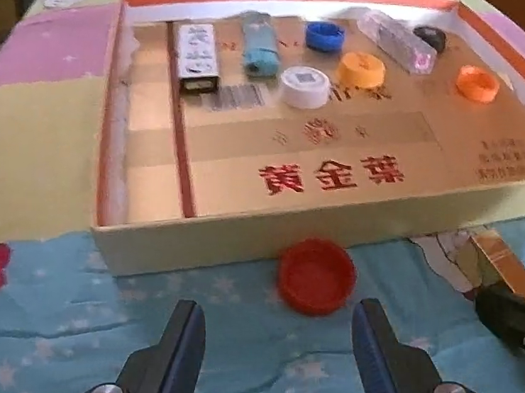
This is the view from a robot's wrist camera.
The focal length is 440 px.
> Would you mind estimating how wide the red cap at column 316, row 276 is? (Unit: millimeters) Just the number.
33
> Quick one: depth of the white-and-black box at column 197, row 54? (Unit: millimeters) Just the number.
263
> How far does the camera sit from the gold box at column 499, row 260? (Unit: millimeters) Just the number.
175
> whats closer to the camera the teal tube at column 257, row 48 or the red cap at column 316, row 276
red cap
> Estimate, in the real 3D scene, the distance from the teal tube at column 257, row 48 to the quilt-covered table at column 16, row 341. (Unit: millimeters) Just the number.
221
